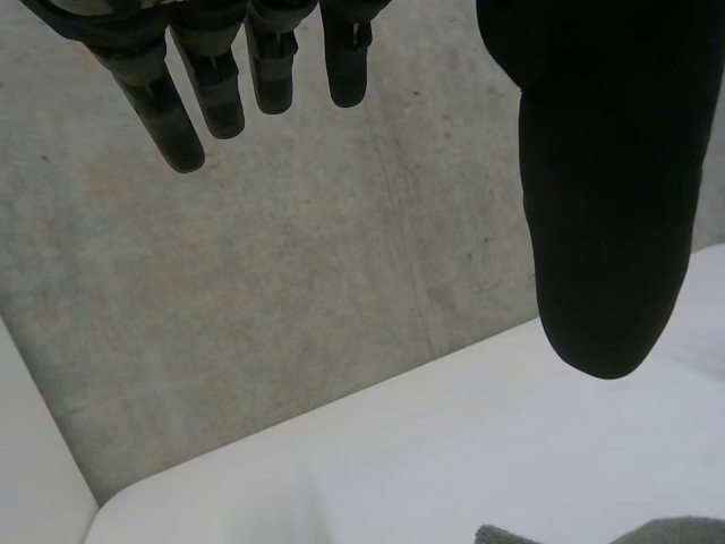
Query: Can you tell me whether the surface at column 409, row 521 or the surface at column 267, row 441 is closer to the camera? Answer in JSON.
Result: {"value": "surface at column 409, row 521"}
Query: Can you tell me whether the surface at column 65, row 283 or the surface at column 327, row 387 is closer to the camera? Answer in JSON.
Result: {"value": "surface at column 65, row 283"}
Query: how about the surface at column 54, row 297, is it farther than 110 cm from the camera
Answer in JSON.
Result: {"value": false}
Query: For this image, determine the depth of the surface at column 242, row 346. I need it in centimetres. Roughly is fine. Answer in JSON.
Result: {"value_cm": 67}
